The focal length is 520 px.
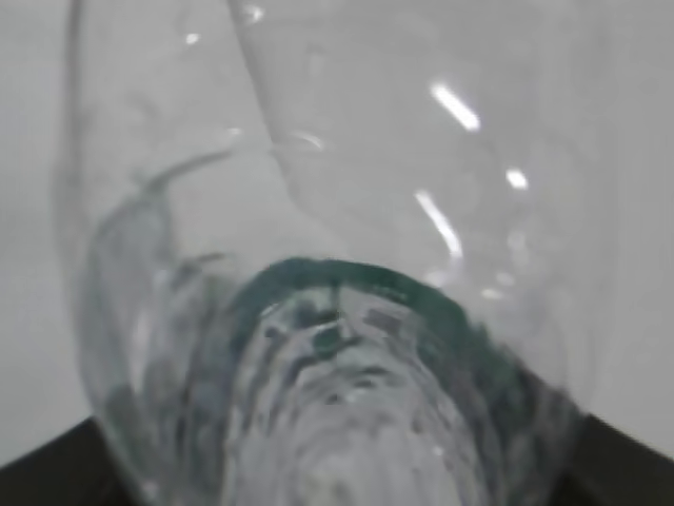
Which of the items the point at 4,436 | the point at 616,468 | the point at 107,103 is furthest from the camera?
the point at 107,103

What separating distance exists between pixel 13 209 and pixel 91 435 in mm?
251

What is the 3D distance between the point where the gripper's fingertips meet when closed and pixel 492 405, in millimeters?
41

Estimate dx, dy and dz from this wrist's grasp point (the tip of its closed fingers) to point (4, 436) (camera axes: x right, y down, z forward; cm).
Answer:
(-14.3, 6.2, 10.3)

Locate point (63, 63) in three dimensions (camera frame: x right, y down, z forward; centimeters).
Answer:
(-19.4, -12.0, 36.7)

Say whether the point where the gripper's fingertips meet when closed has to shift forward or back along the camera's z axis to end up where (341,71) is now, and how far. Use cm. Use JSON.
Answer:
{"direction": "forward", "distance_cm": 23.8}

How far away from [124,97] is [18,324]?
0.514 ft

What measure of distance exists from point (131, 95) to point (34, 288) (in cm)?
13.8

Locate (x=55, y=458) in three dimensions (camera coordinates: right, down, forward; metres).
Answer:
(-0.037, 0.029, 0.069)

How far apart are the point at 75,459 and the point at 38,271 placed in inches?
9.50

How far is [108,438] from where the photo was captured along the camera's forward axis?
0.075 m

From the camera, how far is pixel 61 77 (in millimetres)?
359

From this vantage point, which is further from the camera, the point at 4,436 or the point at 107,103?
the point at 107,103

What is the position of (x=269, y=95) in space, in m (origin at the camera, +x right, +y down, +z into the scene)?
(-0.047, -0.092, 0.344)

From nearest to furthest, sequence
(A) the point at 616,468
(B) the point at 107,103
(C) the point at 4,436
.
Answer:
(A) the point at 616,468 → (C) the point at 4,436 → (B) the point at 107,103

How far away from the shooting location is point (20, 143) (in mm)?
303

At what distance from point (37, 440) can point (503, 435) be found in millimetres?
230

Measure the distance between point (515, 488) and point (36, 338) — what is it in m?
0.250

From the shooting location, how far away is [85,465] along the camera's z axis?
6.7 centimetres

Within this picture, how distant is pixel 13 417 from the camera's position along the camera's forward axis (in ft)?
0.755

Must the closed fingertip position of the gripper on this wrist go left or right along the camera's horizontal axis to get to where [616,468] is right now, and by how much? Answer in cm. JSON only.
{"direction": "right", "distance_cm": 3.6}

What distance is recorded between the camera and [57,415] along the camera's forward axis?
24.8 centimetres

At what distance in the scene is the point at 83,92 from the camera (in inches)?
13.22

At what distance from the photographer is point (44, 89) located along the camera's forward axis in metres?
0.340

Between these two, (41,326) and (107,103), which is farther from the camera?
(107,103)

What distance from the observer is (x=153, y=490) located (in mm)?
74
